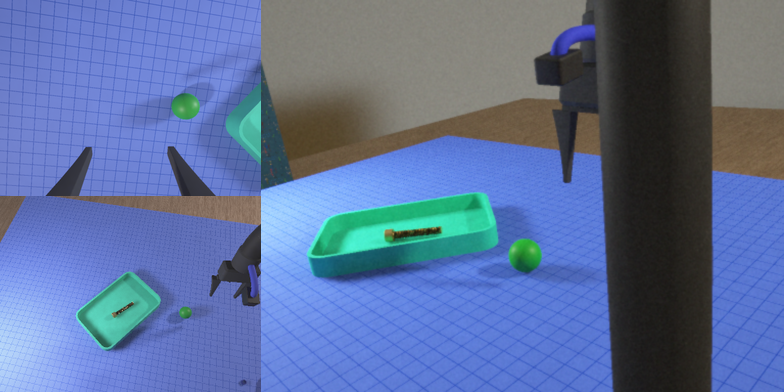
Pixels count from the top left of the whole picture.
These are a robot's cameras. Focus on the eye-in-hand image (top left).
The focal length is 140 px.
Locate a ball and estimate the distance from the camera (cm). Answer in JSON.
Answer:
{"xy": [185, 106], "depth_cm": 19.8}

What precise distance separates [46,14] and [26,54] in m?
0.07

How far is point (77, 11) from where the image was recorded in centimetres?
21.0

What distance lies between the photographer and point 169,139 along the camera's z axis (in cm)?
24.3

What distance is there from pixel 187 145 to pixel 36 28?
29.8cm

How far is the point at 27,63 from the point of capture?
214 millimetres

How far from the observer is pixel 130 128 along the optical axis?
0.24m

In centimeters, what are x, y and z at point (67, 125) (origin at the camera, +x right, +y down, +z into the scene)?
(-10.0, 4.3, 22.9)

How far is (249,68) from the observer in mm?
238

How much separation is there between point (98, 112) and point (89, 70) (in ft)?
0.22

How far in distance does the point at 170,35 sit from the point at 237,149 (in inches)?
8.91

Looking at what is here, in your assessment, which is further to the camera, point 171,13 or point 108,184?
point 108,184

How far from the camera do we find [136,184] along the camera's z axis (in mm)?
249

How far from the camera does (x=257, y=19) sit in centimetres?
22.9

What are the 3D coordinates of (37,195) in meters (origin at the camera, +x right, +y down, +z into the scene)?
(-0.154, 0.161, 0.239)

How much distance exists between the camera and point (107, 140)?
23.6 cm

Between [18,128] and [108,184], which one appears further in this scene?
[108,184]
